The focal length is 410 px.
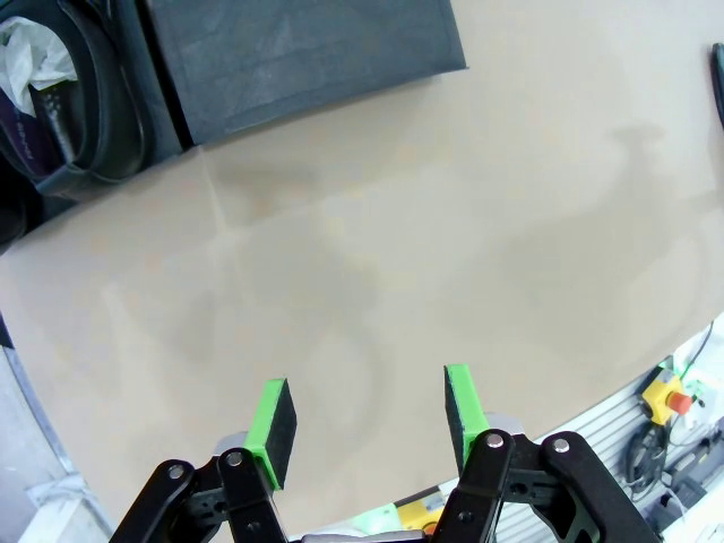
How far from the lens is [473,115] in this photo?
1.165ft

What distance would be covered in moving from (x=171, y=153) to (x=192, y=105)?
0.119ft

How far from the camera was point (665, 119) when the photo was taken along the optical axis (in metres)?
0.403

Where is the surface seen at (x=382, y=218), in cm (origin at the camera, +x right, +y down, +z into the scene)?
(1.4, -5.1, 35.4)

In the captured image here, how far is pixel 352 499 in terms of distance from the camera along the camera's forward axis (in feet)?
1.288

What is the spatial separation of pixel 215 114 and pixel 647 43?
1.730ft

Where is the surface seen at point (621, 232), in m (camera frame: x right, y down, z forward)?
(0.294, -0.053, 0.409)

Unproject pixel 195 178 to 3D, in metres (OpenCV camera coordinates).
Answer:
(-0.143, -0.084, 0.317)

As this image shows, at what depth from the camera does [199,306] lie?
0.334 metres

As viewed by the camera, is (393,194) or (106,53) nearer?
(106,53)

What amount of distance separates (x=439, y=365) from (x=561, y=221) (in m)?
0.194

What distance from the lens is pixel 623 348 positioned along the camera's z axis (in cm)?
43.7

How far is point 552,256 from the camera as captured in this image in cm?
39.4

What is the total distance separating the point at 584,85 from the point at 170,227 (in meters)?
0.443

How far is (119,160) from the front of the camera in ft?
0.646

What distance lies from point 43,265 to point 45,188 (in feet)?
0.670

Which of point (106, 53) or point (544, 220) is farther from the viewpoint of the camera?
point (544, 220)

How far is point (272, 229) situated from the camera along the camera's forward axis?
337mm

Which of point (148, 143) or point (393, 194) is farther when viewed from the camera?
point (393, 194)

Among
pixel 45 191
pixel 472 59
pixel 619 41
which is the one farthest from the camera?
pixel 619 41

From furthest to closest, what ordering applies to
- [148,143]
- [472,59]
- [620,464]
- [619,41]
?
[620,464]
[619,41]
[472,59]
[148,143]

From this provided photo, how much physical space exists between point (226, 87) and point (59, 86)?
11.7 cm

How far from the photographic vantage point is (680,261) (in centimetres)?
43.9
